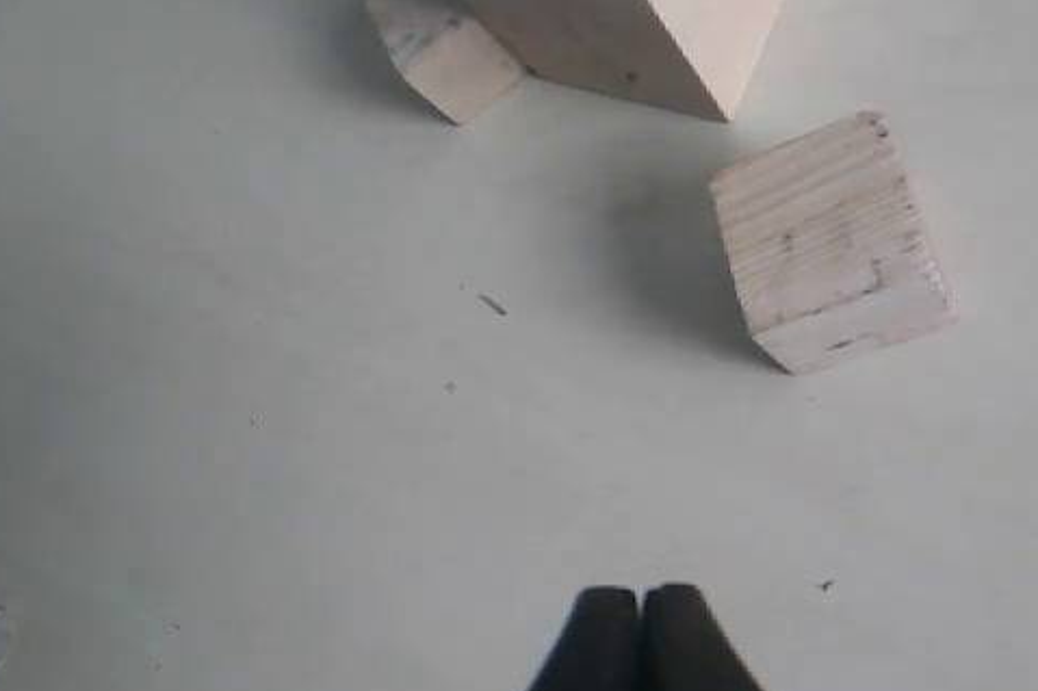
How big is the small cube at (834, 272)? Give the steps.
Physical span ≈ 6.3 cm
Edges: (788, 144), (862, 350)
Span in the image = √((862 - 788)² + (350 - 144)²) = 219 px
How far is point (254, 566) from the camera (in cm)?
39.4
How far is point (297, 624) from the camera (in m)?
0.380
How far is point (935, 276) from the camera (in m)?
0.274
